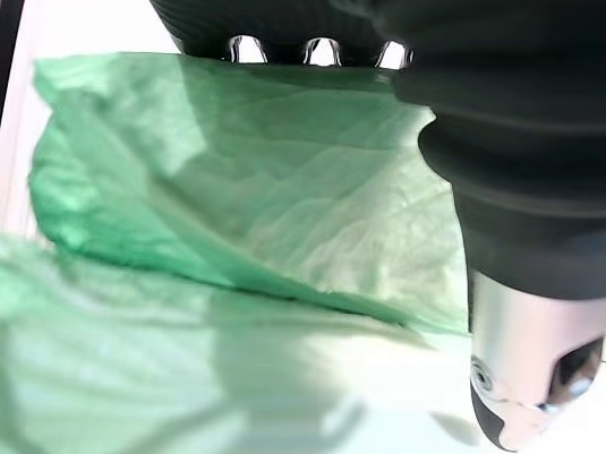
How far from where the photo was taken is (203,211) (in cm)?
11.2

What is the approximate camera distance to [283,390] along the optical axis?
0.421 ft

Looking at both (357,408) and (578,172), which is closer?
(578,172)

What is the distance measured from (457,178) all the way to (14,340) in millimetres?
154

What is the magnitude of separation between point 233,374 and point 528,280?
10.3 cm

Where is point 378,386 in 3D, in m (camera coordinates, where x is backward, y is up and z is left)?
(-0.126, -0.058, -0.027)

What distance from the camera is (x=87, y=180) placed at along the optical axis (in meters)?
0.12

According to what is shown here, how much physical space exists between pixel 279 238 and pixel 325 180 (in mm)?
24

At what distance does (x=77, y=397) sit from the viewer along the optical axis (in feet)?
0.41

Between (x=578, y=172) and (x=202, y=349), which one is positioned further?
(x=202, y=349)

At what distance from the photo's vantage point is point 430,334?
12.8 centimetres

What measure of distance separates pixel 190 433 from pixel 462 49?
136mm

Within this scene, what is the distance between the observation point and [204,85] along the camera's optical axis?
0.11 m

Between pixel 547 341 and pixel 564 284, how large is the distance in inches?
0.53

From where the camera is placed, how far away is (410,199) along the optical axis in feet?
0.36

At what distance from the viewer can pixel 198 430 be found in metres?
0.12

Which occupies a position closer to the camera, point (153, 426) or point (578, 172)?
point (578, 172)

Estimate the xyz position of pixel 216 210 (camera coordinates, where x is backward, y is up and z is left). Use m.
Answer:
(-0.112, 0.005, 0.026)

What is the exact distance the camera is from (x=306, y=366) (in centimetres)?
13.0

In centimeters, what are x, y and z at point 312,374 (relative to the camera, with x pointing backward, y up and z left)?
(-12.9, -5.4, -0.3)

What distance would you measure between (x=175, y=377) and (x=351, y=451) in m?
0.07
